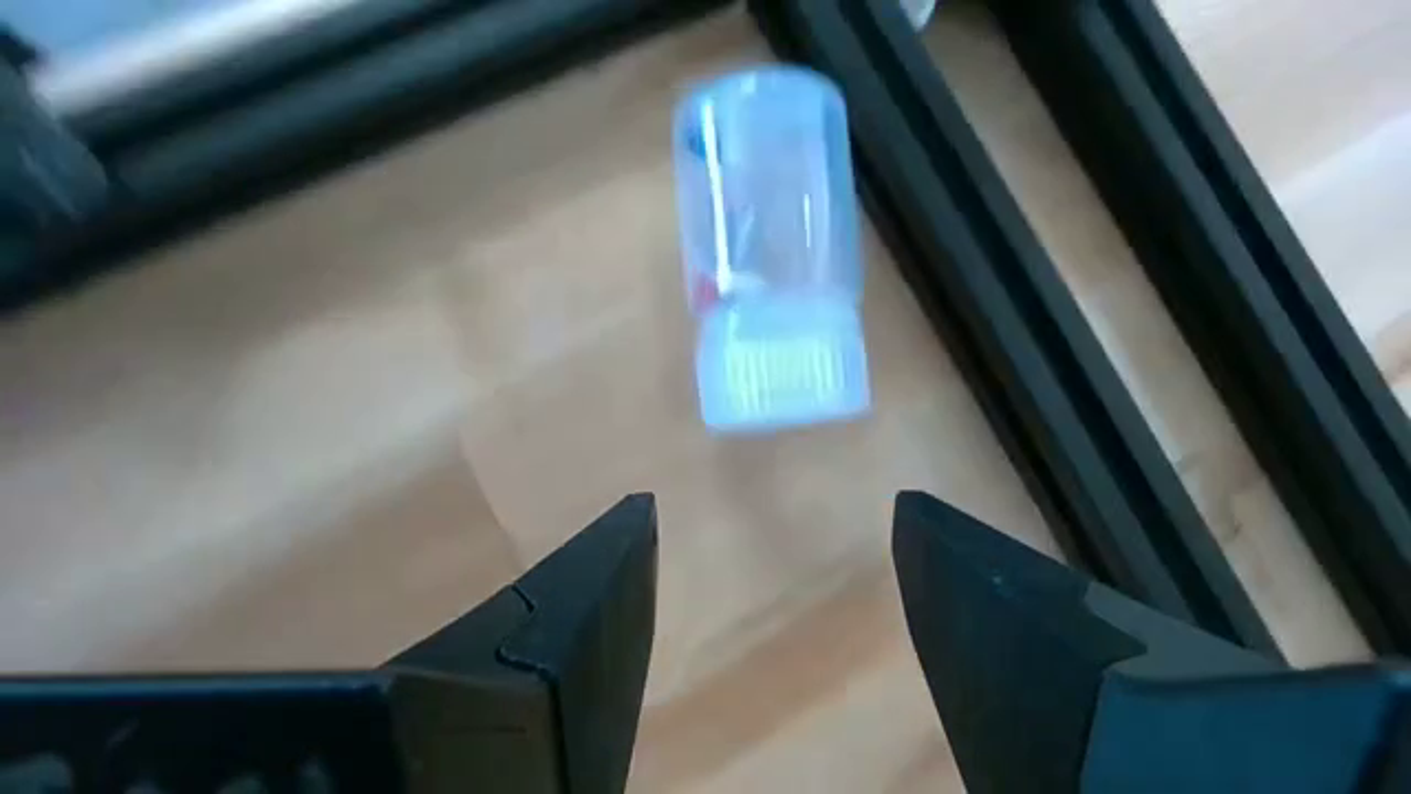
The z-distance from the camera to the white cap seen at (781,353) is 13 cm.
Measured across, the white cap seen at (781,353) comes to 3 cm.
